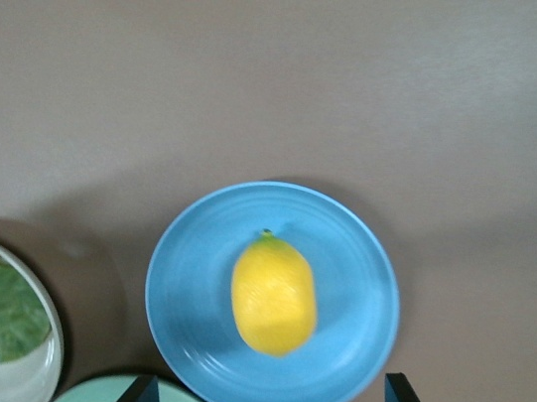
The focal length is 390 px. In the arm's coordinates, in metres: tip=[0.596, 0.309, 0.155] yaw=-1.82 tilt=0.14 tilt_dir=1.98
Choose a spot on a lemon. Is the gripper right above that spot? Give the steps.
Lemon: pixel (272, 277)
Going straight down, the gripper lands at: (296, 301)
Gap right in the picture ≈ -0.015 m
Gap up in the picture ≈ 0.016 m
Picture right, in the arm's axes = (cos(yaw), sin(yaw)) = (cos(-1.82), sin(-1.82)) = (-0.247, -0.969)
Picture up, in the arm's axes = (-sin(yaw), cos(yaw)) = (0.969, -0.247)
Move = gap right · picture right + gap up · picture up = -0.015 · (-0.247, -0.969) + 0.016 · (0.969, -0.247) = (0.019, 0.011) m
Target = tip + move = (0.596, 0.309) + (0.019, 0.011) = (0.615, 0.320) m
Distance to move = √(0.019² + 0.011²) = 0.022 m
Lined up (within 0.02 m)? 0.022 ≥ 0.02, so no
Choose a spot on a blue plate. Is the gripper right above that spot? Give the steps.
Blue plate: pixel (306, 384)
Going straight down, the gripper lands at: (296, 301)
Gap right in the picture ≈ 0.002 m
Gap up in the picture ≈ -0.094 m
Picture right, in the arm's axes = (cos(yaw), sin(yaw)) = (cos(-1.82), sin(-1.82)) = (-0.247, -0.969)
Picture up, in the arm's axes = (-sin(yaw), cos(yaw)) = (0.969, -0.247)
Move = gap right · picture right + gap up · picture up = 0.002 · (-0.247, -0.969) + (-0.094) · (0.969, -0.247) = (-0.092, 0.021) m
Target = tip + move = (0.596, 0.309) + (-0.092, 0.021) = (0.504, 0.330) m
Distance to move = √((-0.092)² + 0.021²) = 0.094 m
Lined up (within 0.02 m)? 0.094 ≥ 0.02, so no
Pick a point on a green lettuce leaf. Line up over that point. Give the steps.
Green lettuce leaf: pixel (14, 325)
Going straight down, the gripper lands at: (296, 301)
Gap right in the picture ≈ -0.261 m
Gap up in the picture ≈ -0.050 m
Picture right, in the arm's axes = (cos(yaw), sin(yaw)) = (cos(-1.82), sin(-1.82)) = (-0.247, -0.969)
Picture up, in the arm's axes = (-sin(yaw), cos(yaw)) = (0.969, -0.247)
Move = gap right · picture right + gap up · picture up = -0.261 · (-0.247, -0.969) + (-0.050) · (0.969, -0.247) = (0.016, 0.265) m
Target = tip + move = (0.596, 0.309) + (0.016, 0.265) = (0.612, 0.574) m
Distance to move = √(0.016² + 0.265²) = 0.265 m
Lined up to begin with (within 0.02 m)? 0.265 ≥ 0.02, so no
